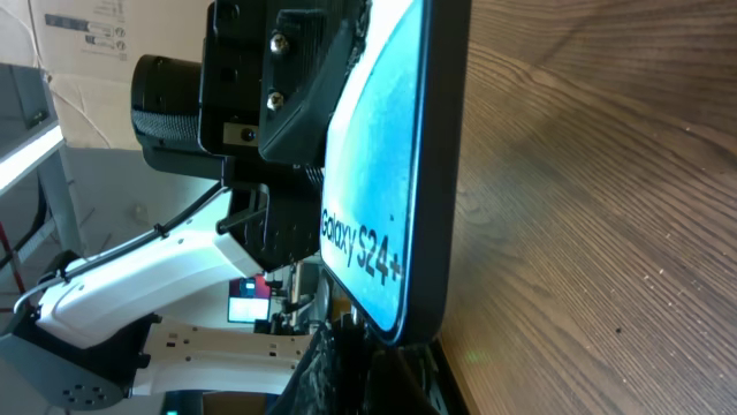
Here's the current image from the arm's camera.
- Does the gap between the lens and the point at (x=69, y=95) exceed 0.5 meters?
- Yes
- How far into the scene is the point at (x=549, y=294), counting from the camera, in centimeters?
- Approx. 32.5 centimeters
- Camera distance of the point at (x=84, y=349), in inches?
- Approx. 12.5 inches
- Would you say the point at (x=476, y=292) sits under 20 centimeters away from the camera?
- No
